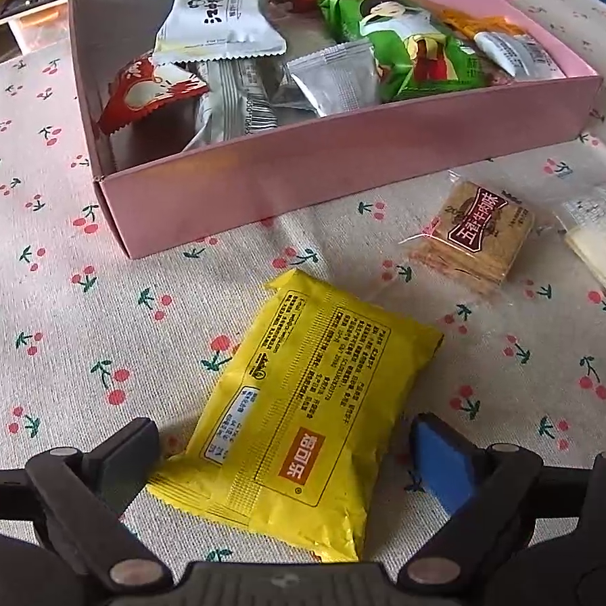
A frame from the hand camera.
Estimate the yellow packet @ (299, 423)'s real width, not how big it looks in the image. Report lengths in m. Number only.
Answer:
0.052
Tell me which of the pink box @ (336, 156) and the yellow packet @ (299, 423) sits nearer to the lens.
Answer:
yellow packet
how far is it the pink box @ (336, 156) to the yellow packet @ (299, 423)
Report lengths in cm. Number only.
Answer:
10.4
